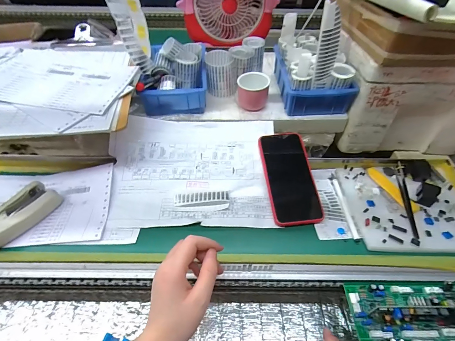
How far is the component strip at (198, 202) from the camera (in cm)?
42.2
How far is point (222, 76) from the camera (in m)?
0.535
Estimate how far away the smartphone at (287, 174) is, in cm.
43.6
